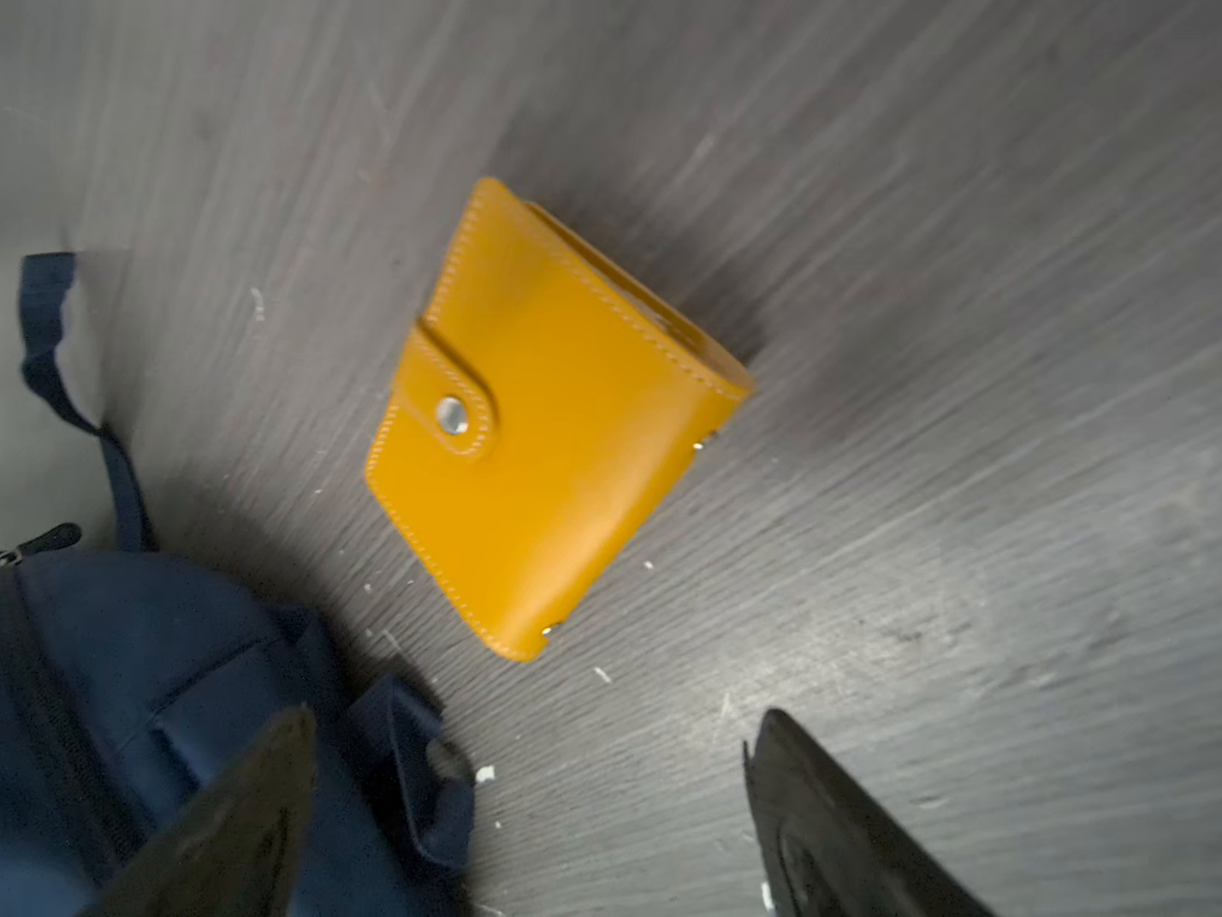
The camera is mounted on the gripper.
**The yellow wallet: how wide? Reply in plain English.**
Best guess: 7.8 cm.

